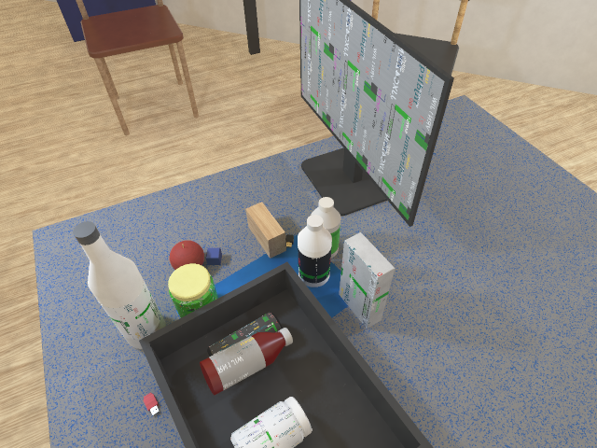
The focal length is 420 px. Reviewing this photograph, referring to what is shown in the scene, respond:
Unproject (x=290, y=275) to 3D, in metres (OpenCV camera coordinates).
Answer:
(-0.015, 0.099, 0.813)

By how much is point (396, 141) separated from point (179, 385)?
0.595m

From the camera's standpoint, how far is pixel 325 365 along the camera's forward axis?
0.769 m

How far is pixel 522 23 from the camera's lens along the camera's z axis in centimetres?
234.4

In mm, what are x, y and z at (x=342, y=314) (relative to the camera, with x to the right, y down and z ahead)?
(88, 179, 841)

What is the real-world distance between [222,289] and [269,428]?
32.1cm

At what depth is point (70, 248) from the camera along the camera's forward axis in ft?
3.162

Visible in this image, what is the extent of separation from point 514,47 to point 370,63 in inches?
83.41

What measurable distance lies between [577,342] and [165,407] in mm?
762

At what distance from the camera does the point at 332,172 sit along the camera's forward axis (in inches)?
43.42

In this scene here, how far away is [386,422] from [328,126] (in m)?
0.689

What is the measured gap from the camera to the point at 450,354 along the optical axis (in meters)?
0.781

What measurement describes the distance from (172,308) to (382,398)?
44.4 cm

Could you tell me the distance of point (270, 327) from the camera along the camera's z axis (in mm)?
766

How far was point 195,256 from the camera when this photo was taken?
87.4 centimetres

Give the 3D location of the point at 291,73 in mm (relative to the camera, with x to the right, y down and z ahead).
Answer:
(-44, -951, 2678)

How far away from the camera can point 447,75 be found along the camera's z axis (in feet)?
2.040

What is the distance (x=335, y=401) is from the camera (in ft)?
2.383
